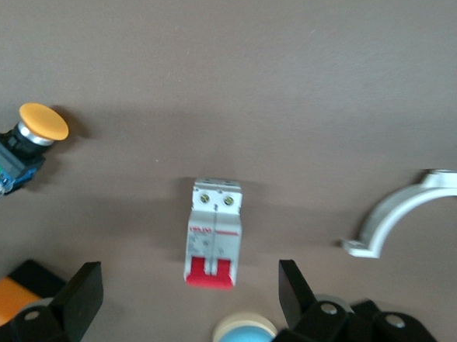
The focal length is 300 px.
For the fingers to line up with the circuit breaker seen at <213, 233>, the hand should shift 13 millimeters to the right.
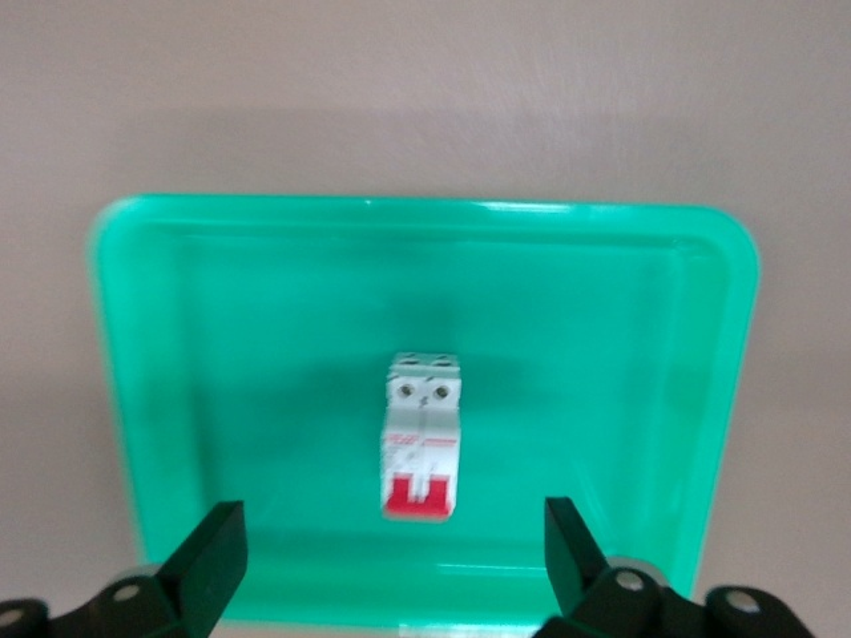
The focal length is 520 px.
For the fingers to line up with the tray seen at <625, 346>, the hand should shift 125 millimeters to the right.
